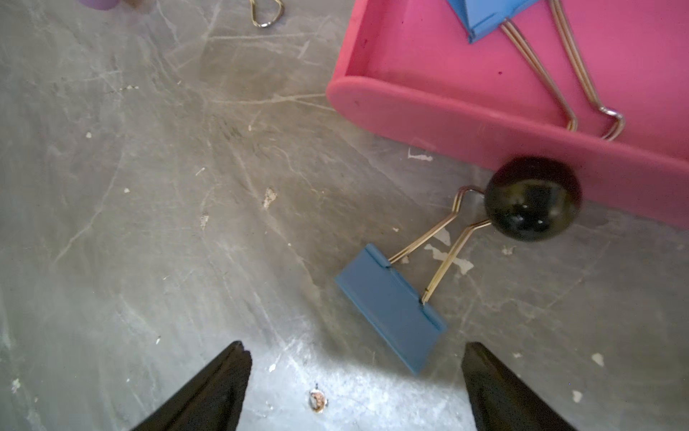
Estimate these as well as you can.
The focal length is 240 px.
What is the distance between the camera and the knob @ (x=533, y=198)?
8.6 cm
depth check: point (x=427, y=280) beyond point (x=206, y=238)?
nope
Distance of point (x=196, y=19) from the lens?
15.7 cm
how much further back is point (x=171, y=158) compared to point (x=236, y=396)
6.7 cm
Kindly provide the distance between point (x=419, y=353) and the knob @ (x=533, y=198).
8.1 cm
